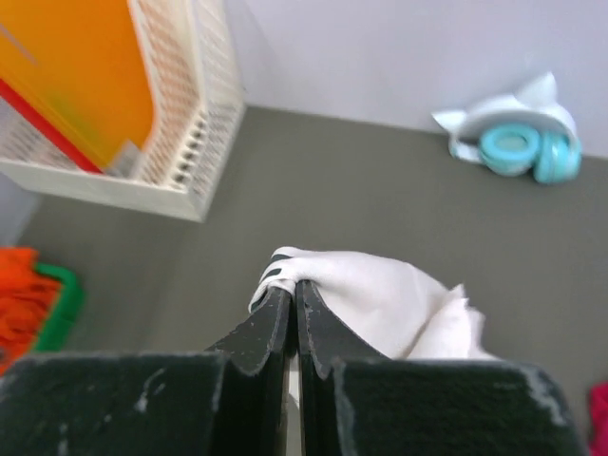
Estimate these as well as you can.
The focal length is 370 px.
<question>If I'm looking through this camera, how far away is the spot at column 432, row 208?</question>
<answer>59.9 centimetres</answer>
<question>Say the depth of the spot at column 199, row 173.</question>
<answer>56.5 centimetres</answer>
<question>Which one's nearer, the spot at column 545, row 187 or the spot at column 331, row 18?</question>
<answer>the spot at column 331, row 18</answer>
